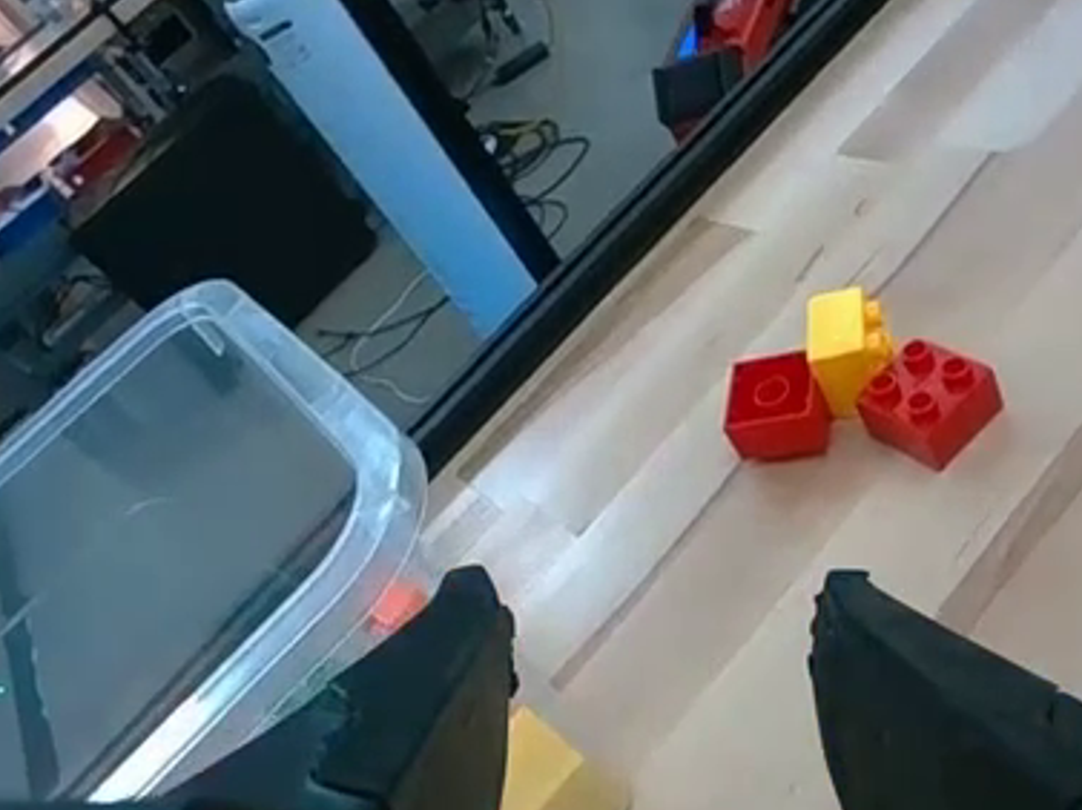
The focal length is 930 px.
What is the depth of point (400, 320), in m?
2.345
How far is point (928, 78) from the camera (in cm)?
43.5
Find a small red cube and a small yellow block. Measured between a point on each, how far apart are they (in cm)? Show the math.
Small red cube: at (779, 420), depth ≈ 31.7 cm
Small yellow block: at (561, 799), depth ≈ 26.5 cm
Gap in the image plane ≈ 13.2 cm
Depth gap = 31.7 - 26.5 = 5.2 cm
Total distance = √(gap in the image plane² + depth gap²) = √(13.2² + 5.2²) = 14.2 cm
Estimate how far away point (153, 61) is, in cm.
265.7
